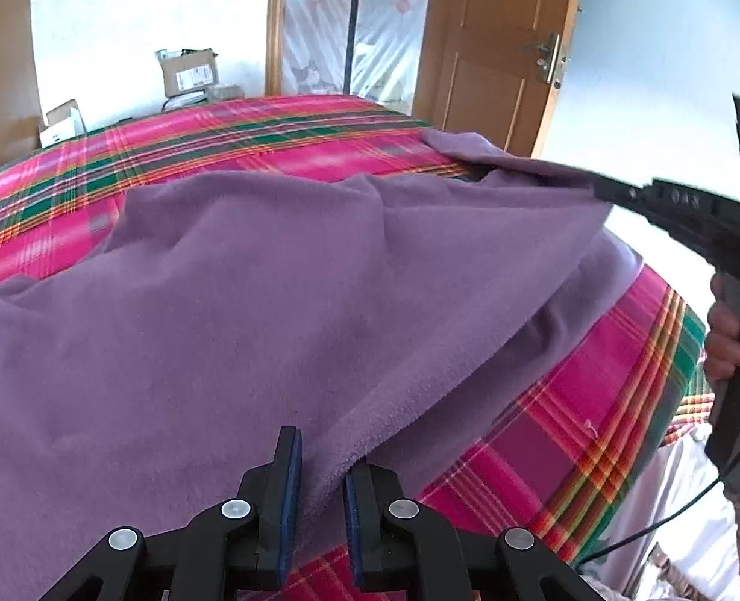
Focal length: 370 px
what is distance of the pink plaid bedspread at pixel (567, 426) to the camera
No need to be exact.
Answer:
roughly 16 cm
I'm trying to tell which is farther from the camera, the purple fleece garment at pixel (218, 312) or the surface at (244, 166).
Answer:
the surface at (244, 166)
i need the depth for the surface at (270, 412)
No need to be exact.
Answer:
roughly 13 cm
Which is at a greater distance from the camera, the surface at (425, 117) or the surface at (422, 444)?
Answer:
the surface at (425, 117)
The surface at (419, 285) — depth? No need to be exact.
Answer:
roughly 18 cm
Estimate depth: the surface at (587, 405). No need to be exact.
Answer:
roughly 17 cm
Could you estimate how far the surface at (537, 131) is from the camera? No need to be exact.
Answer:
roughly 102 cm
